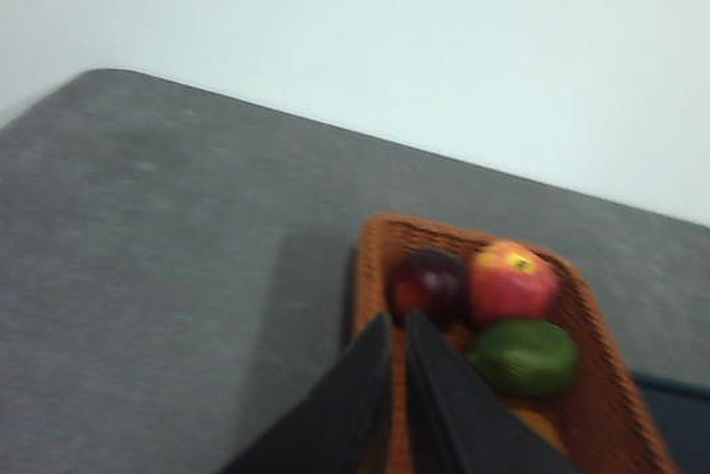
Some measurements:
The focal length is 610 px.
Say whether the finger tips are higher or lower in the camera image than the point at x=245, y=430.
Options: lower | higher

higher

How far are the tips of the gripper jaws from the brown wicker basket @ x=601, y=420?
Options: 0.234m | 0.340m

0.340m

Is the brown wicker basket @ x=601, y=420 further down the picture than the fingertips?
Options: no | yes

yes

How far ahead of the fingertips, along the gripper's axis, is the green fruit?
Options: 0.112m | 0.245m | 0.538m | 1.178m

0.245m

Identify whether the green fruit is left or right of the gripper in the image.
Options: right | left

right

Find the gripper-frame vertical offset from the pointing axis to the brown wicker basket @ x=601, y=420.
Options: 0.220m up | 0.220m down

0.220m down

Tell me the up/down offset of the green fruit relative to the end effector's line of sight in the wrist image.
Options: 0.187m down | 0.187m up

0.187m down

